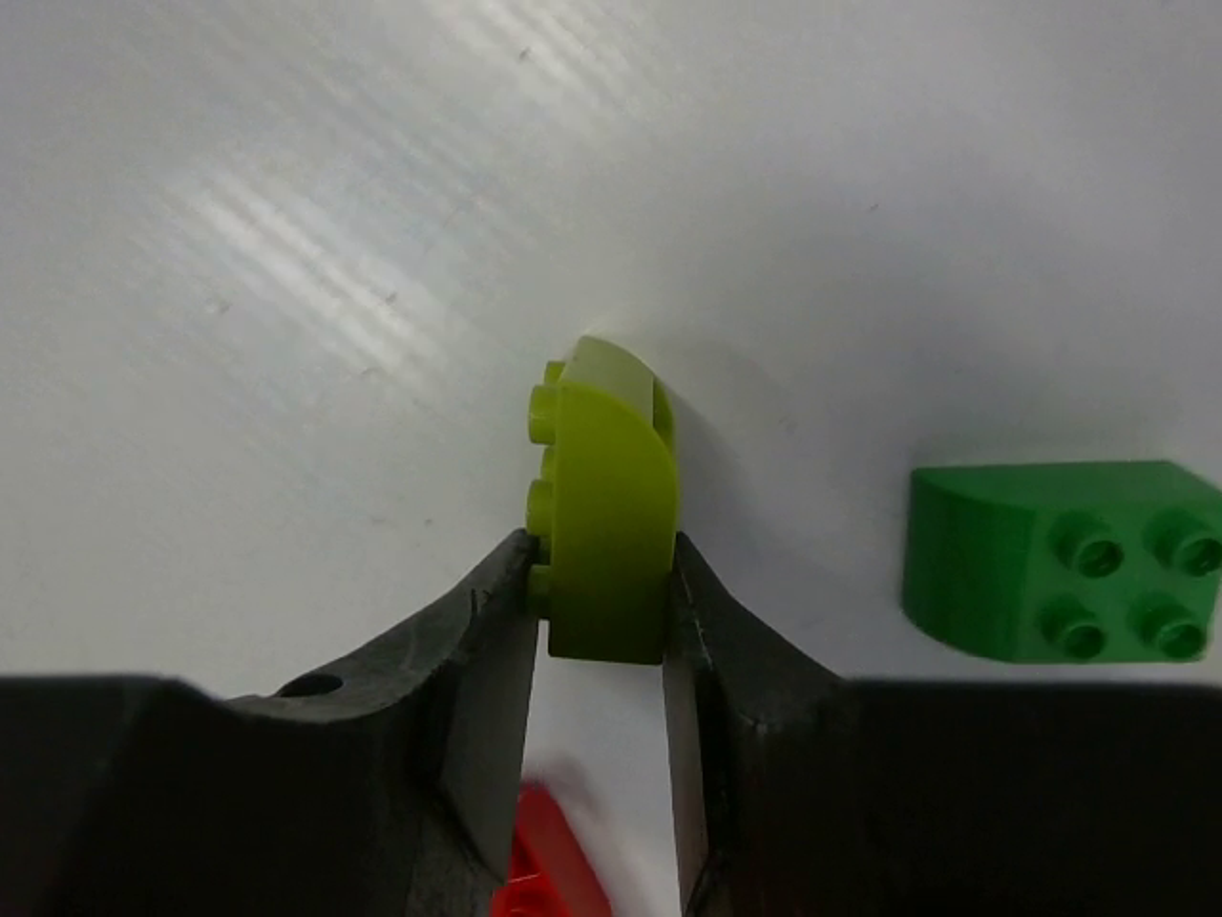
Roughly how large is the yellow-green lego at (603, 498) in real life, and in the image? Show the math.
Actual size ≈ 5.4 cm
Opposite edges: (600, 659), (606, 342)
Size in the image = √((606 - 600)² + (659 - 342)²) = 317 px
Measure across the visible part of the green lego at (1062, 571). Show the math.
Actual size ≈ 3.5 cm
Opposite edges: (1062, 465), (1062, 661)
Size in the image = 661 - 465 = 196 px
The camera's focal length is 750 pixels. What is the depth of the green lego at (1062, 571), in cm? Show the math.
Depth = focal length · actual size / size in the image = 750 · 3.5 / 196 = 13.4 cm
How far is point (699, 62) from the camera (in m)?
0.117
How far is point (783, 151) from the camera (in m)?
0.121
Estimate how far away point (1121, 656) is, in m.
0.131
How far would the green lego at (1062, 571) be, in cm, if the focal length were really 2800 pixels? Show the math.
Depth = focal length · actual size / size in the image = 2800 · 3.5 / 196 = 50.0 cm
